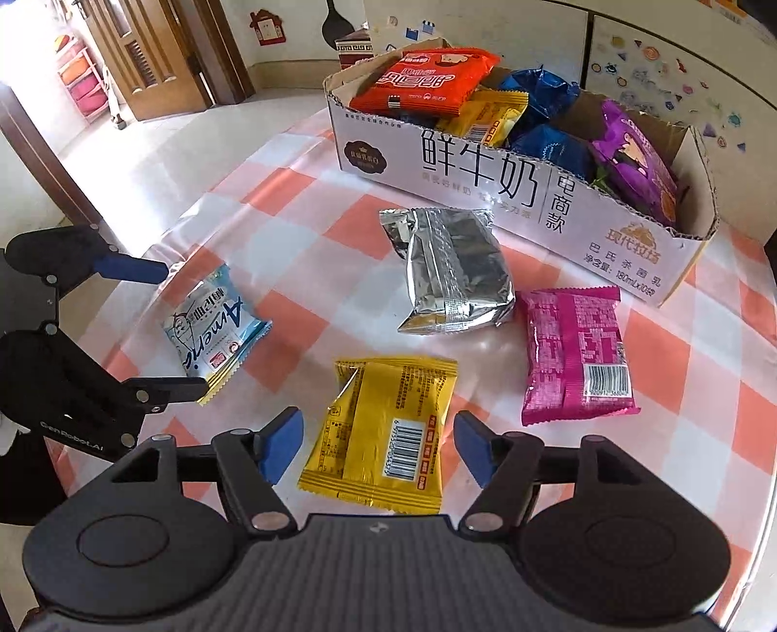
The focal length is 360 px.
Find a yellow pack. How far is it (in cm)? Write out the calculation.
Pixel: (383, 432)
Edges: (323, 424), (441, 438)
Apparent span = √((441 − 323)² + (438 − 424)²) = 119 px
True span ≈ 5.7 cm
Depth = focal length × true span ÷ apparent span = 360 × 5.7 ÷ 119 = 17.2 cm
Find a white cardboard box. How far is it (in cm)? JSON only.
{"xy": [485, 180], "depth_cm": 21.1}
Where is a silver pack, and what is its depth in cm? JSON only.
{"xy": [452, 272], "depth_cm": 19.1}
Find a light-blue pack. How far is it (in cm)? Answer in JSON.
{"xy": [210, 325], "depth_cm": 21.4}
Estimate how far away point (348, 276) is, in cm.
23.9
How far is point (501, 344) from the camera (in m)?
0.197
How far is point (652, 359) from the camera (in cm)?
17.8
